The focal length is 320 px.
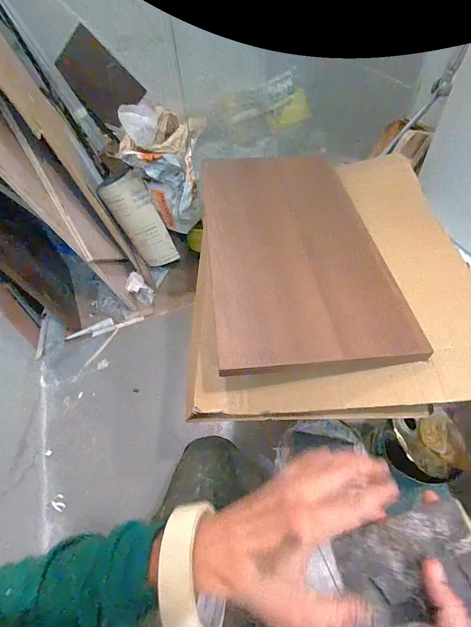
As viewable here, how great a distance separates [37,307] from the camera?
42.19 inches

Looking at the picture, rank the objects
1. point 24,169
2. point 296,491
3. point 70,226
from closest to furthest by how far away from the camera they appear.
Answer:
point 296,491
point 24,169
point 70,226

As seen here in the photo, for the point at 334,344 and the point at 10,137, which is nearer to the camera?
the point at 334,344

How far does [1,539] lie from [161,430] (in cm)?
39.4

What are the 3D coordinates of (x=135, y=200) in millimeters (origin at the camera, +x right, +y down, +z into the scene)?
(-341, -386, 1093)

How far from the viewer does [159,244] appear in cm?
120.0

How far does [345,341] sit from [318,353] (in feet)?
0.14

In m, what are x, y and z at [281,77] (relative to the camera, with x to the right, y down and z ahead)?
(0.172, -0.880, 1.193)

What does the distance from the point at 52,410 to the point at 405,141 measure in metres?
1.19

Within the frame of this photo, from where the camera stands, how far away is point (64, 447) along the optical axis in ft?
2.92

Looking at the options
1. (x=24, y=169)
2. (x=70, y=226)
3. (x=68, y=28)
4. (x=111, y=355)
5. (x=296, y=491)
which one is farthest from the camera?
(x=68, y=28)

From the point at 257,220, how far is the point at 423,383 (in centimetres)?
35.0

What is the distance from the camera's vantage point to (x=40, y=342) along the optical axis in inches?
41.24

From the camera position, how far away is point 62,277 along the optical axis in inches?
45.95

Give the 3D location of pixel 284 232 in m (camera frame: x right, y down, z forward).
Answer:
(0.083, -0.136, 0.536)

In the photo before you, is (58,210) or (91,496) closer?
(91,496)

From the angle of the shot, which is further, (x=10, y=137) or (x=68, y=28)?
(x=68, y=28)

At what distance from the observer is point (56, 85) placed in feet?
4.01

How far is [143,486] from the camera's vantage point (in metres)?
0.82

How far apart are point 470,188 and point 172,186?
31.03 inches

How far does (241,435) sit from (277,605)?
700mm

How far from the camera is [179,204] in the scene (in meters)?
1.01

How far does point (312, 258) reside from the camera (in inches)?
19.46
